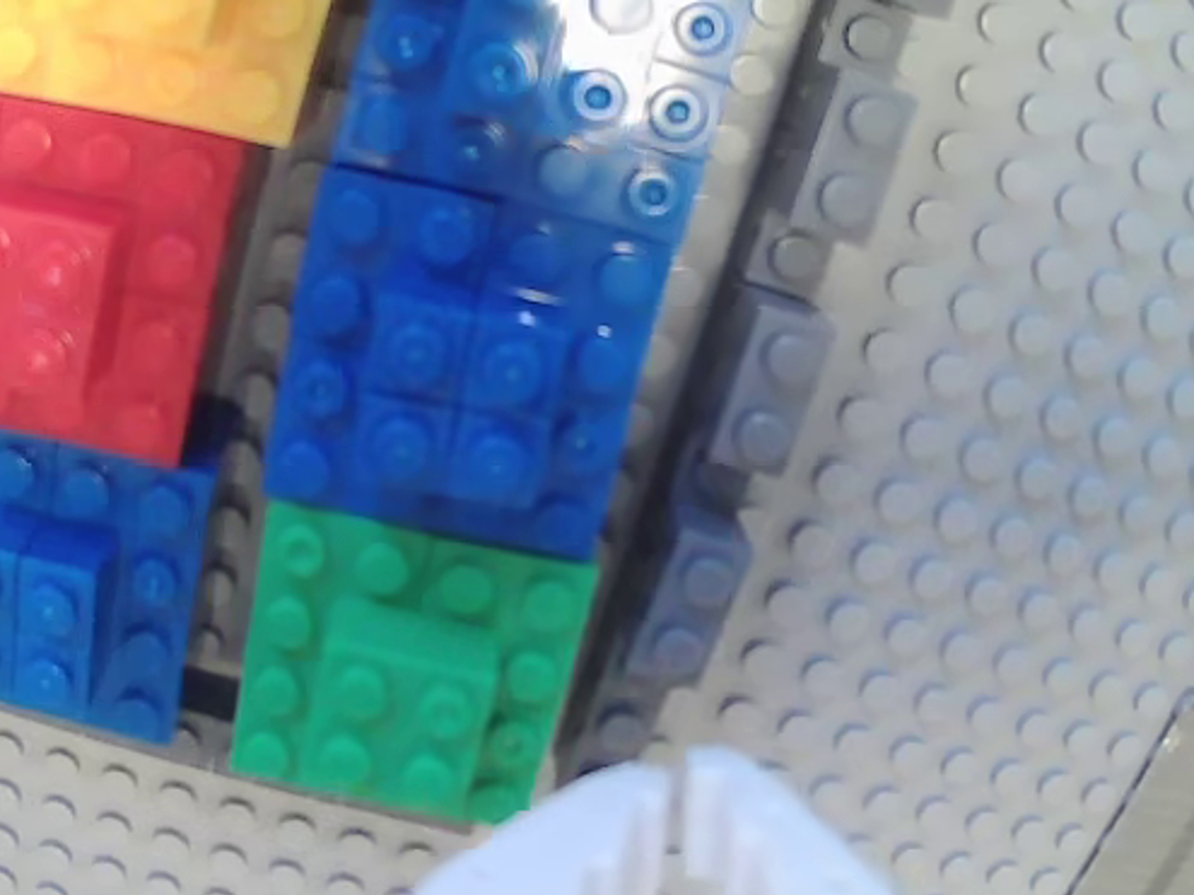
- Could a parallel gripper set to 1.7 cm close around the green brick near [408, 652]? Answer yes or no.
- No.
